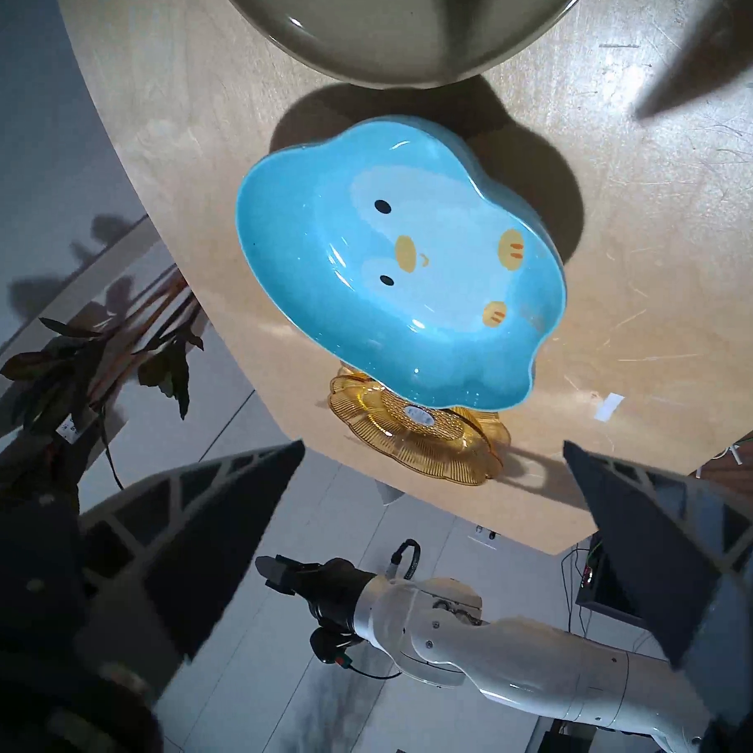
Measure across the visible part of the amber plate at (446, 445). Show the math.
True span ≈ 21.5 cm
Opposite edges: (328, 403), (499, 455)
Span in pixels = √((499 - 328)² + (455 - 403)²) = 179 px
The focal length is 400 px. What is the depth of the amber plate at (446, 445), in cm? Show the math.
Depth = focal length × true span / span in pixels = 400 × 21.5 / 179 = 48.0 cm
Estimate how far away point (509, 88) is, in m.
0.180
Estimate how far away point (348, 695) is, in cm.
181.5
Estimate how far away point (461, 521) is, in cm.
238.2
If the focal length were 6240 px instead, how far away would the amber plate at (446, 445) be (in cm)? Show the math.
Depth = focal length × true span / span in pixels = 6240 × 21.5 / 179 = 749.5 cm
